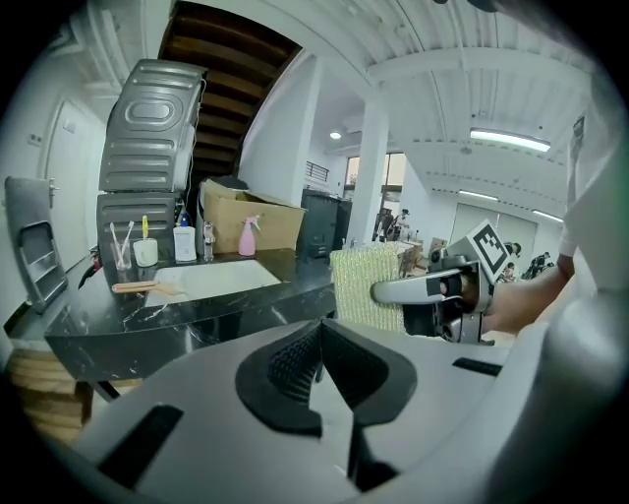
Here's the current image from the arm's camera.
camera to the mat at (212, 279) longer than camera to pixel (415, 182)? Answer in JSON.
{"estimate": false}
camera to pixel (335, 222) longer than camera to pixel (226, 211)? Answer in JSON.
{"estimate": true}
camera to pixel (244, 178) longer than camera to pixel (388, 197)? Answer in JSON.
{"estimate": false}
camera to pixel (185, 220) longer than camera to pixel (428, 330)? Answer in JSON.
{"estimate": true}
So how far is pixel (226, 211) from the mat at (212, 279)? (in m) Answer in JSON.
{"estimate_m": 0.34}
